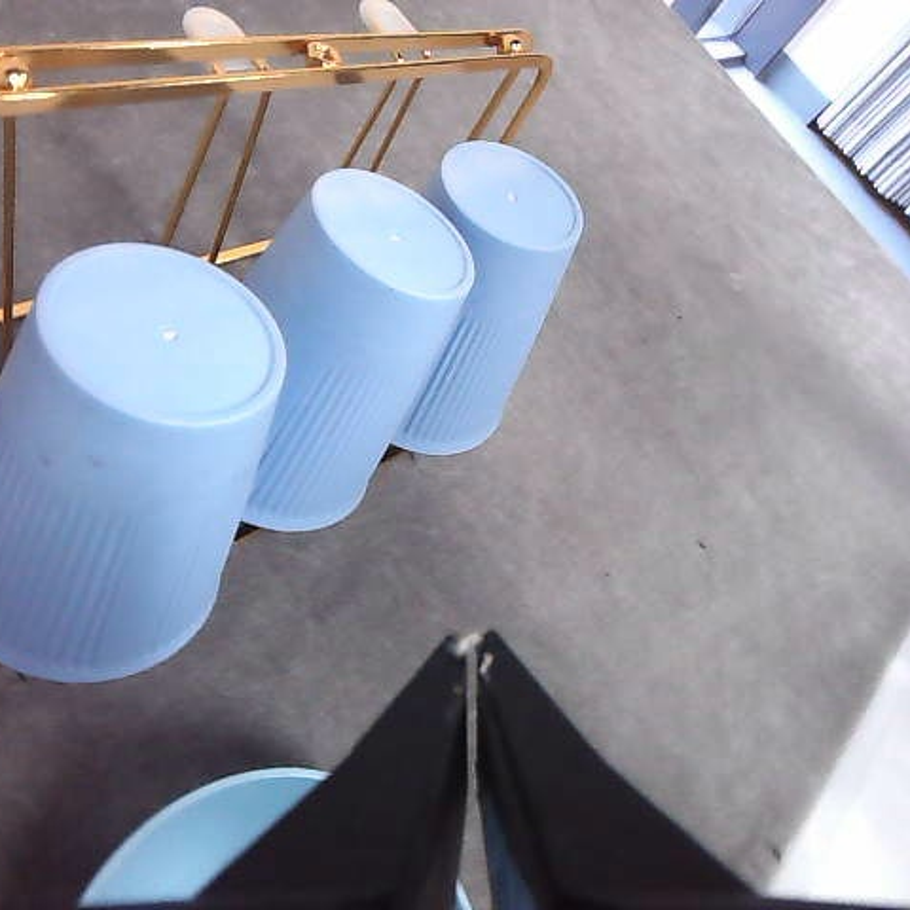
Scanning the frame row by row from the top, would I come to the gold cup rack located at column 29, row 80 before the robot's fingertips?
yes
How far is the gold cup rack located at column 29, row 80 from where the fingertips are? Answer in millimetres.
around 165 millimetres
